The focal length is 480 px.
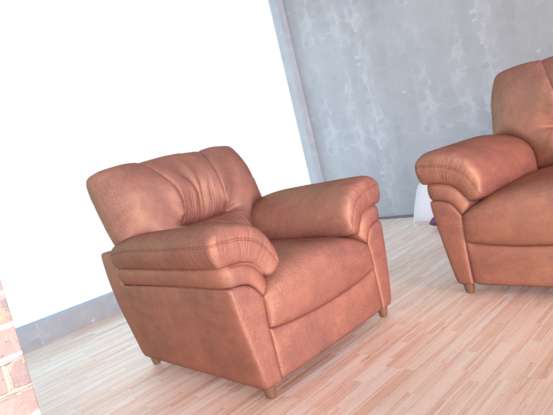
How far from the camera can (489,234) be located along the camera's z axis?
1.96 meters

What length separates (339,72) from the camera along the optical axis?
174 inches

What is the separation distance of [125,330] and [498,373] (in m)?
2.13

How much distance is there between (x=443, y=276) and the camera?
2437 millimetres

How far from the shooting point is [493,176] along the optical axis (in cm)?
203

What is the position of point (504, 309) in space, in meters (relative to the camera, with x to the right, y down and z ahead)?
(0.89, 0.40, 1.88)

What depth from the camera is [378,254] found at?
206 cm

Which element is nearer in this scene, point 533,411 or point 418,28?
point 533,411

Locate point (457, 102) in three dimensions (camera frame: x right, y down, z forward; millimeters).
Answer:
(1402, -808, 3705)

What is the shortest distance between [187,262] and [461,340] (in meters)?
1.01

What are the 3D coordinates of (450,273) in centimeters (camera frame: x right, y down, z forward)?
(90, 34, 246)

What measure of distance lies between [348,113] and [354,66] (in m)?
0.42

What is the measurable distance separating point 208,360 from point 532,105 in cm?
197

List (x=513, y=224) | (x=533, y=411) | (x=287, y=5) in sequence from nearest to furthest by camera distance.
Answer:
(x=533, y=411), (x=513, y=224), (x=287, y=5)

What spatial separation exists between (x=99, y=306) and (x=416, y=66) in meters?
3.01

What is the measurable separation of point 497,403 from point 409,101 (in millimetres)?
3082

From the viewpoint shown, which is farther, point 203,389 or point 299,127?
point 299,127

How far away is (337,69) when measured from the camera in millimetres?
4424

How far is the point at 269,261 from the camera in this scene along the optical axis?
1.62 meters

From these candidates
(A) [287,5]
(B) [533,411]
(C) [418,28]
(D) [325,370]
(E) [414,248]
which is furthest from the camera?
(A) [287,5]

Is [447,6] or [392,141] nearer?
[447,6]

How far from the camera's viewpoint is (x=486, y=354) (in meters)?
1.57

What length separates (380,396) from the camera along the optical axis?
4.84ft
